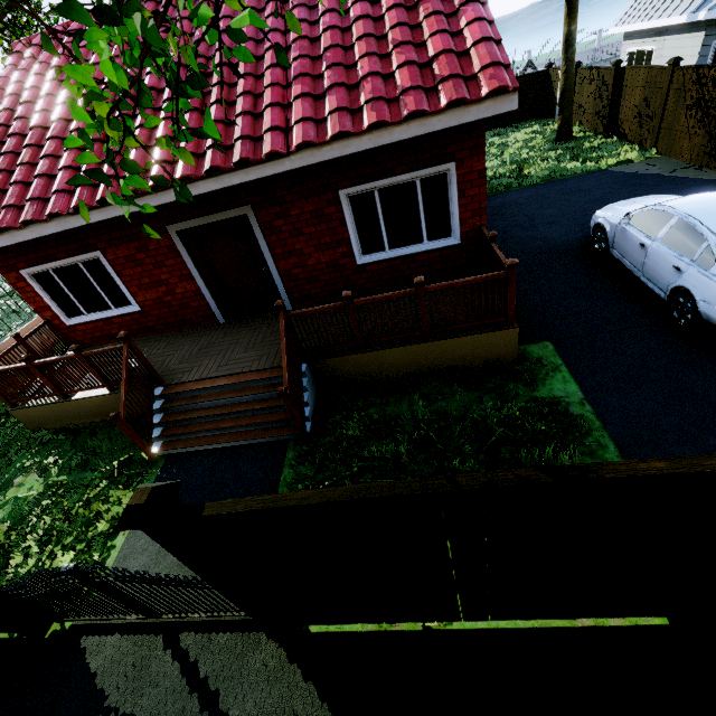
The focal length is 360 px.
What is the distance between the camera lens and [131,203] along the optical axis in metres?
2.17

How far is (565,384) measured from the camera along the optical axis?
5473 millimetres

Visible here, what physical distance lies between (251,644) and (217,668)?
383mm

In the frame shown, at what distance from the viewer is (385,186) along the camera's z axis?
6.25m

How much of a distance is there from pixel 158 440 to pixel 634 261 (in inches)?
368

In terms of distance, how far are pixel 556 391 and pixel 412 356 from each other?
224cm

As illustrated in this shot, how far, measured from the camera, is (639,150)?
1195 cm

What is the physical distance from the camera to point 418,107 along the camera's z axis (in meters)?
4.95

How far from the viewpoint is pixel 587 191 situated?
35.6 ft

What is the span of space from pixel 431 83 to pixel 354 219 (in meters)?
2.33

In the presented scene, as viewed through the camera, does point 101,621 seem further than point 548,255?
No

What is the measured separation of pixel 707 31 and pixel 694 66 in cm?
328

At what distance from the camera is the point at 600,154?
12.8m

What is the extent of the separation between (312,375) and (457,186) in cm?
414

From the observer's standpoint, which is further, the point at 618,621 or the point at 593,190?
the point at 593,190

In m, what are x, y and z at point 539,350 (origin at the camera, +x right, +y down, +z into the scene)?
(3.12, -0.12, 6.14)

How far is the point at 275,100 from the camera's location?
18.8ft

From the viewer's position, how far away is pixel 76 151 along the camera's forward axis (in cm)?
660

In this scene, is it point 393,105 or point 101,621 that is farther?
point 393,105

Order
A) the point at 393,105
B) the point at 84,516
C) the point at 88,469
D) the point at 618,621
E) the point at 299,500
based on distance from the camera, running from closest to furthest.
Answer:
1. the point at 299,500
2. the point at 618,621
3. the point at 393,105
4. the point at 84,516
5. the point at 88,469

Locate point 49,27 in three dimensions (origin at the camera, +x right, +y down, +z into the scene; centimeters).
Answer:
(-186, -199, 216)

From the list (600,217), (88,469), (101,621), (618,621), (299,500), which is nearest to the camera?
(299,500)

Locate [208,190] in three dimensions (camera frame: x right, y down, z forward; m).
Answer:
(-2.43, -2.72, 5.82)
